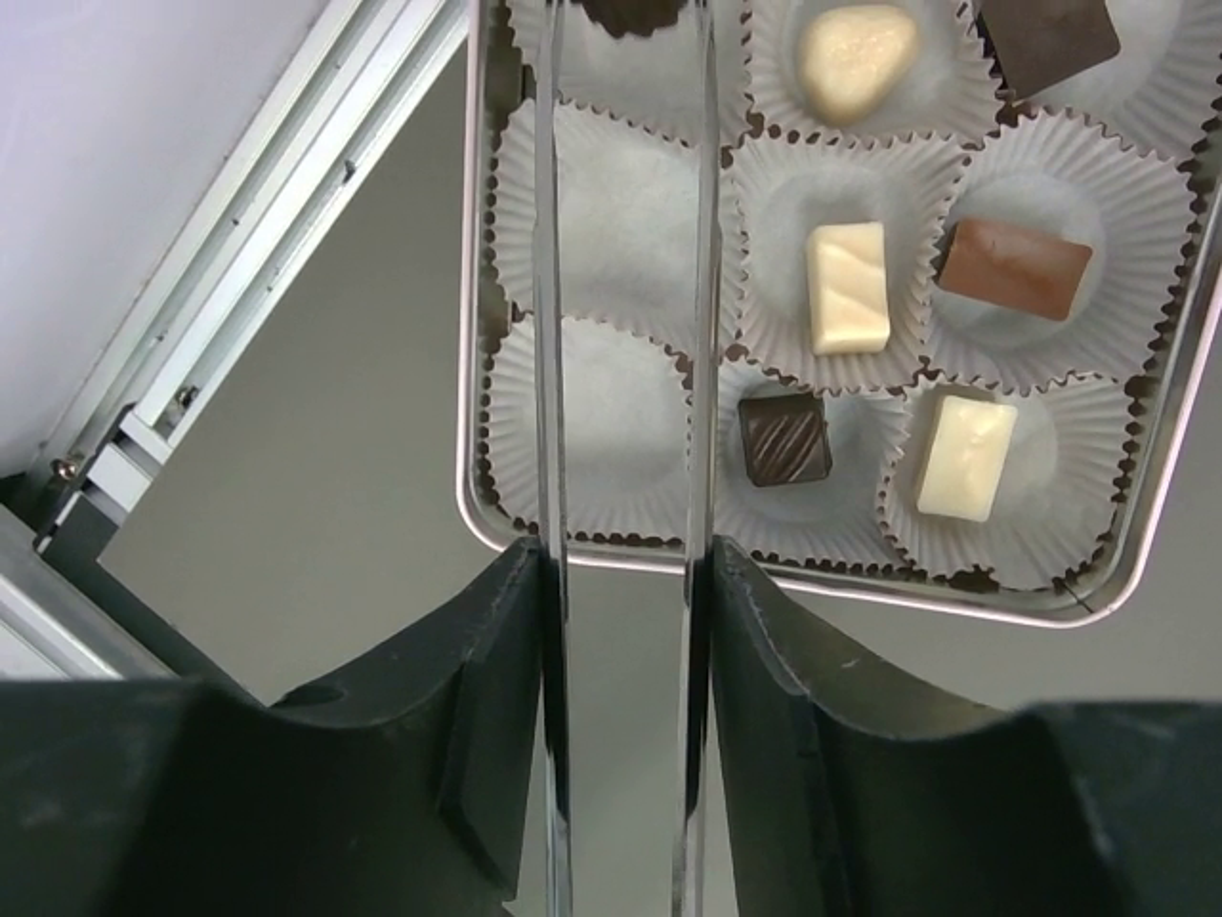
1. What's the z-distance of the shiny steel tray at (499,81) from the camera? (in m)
It's 0.201 m away.
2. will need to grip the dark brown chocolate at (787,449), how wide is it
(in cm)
About 2.5 cm, judging by the image.
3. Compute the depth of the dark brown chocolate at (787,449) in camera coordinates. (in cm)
Roughly 23.1 cm from the viewpoint.
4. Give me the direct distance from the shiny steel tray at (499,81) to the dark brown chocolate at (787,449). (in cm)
Roughly 13.4 cm in a straight line.
